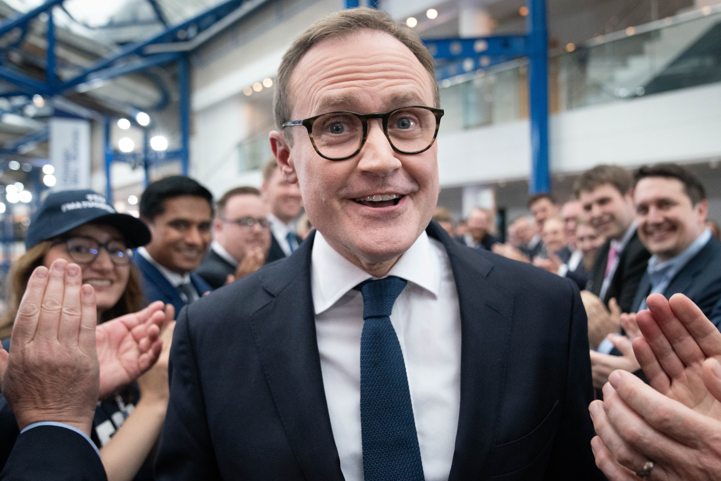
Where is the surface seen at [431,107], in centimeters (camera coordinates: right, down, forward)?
(17, -33, 123)

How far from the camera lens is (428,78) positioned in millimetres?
1322

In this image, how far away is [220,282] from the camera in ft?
11.0

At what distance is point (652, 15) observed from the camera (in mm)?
8845

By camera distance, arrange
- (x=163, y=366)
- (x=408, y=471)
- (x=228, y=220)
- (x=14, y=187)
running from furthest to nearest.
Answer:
1. (x=14, y=187)
2. (x=228, y=220)
3. (x=163, y=366)
4. (x=408, y=471)

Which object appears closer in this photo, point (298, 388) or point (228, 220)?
point (298, 388)

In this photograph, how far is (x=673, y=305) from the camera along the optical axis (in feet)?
2.97

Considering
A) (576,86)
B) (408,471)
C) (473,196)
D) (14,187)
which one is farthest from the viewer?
(14,187)

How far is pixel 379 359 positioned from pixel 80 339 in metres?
0.69

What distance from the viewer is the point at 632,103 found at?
7613 millimetres

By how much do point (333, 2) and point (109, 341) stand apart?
39.3ft

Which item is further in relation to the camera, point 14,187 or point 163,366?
point 14,187

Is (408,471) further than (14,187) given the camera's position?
No

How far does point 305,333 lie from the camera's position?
3.98ft

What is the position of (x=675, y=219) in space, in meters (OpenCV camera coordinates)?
(1.61, -0.11, 2.53)

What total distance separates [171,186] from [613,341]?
7.70 feet

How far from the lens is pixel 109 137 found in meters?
19.8

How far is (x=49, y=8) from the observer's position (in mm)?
10628

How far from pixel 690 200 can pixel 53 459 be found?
9.56 feet

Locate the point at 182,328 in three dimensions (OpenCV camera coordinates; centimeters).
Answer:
(-45, 23, 130)

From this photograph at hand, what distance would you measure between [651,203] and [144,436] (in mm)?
2590

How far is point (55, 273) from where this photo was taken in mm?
1195

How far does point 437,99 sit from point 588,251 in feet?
10.8
